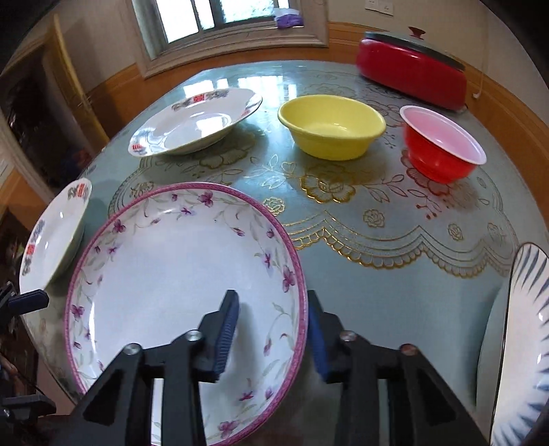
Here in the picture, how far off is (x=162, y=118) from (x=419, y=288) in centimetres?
41.6

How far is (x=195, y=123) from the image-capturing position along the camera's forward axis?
0.947 feet

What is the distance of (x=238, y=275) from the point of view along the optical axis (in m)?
0.14

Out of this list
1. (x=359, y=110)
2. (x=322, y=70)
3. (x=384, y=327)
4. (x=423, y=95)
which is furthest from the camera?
(x=322, y=70)

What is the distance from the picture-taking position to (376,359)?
6.5 centimetres

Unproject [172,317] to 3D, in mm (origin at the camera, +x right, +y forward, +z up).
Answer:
(-69, 132, -55)

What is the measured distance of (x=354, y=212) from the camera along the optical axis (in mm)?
174

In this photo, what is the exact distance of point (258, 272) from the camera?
0.14m

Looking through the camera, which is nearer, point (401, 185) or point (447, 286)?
point (447, 286)

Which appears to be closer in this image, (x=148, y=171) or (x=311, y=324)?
(x=311, y=324)

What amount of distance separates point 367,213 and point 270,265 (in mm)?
102

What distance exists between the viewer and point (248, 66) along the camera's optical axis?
21.53 inches

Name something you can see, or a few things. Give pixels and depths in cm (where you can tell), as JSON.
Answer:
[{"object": "table", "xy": [377, 240], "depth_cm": 15.8}, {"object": "yellow bowl", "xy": [331, 125], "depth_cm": 24.1}, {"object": "blue-striped bowl", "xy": [521, 343]}, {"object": "red bowl", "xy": [442, 149]}]

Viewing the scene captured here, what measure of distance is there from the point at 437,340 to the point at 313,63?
0.77 meters

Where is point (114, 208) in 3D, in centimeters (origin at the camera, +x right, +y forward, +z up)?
(-20.7, 22.2, 4.2)

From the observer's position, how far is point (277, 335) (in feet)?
0.37

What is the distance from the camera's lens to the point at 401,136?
9.34 inches

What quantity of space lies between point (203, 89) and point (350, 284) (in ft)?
1.89
